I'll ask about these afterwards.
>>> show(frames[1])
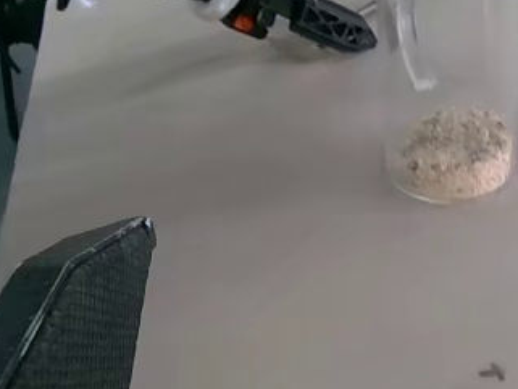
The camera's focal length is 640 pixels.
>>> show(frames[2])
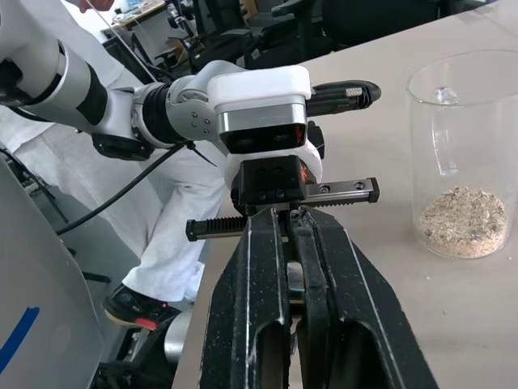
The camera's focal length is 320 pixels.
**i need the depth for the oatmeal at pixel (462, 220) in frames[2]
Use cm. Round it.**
21 cm

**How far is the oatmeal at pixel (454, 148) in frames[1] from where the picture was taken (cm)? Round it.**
27 cm

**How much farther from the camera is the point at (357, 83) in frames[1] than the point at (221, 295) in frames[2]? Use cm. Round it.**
32 cm

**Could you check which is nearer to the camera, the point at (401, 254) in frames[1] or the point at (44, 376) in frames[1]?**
the point at (44, 376) in frames[1]

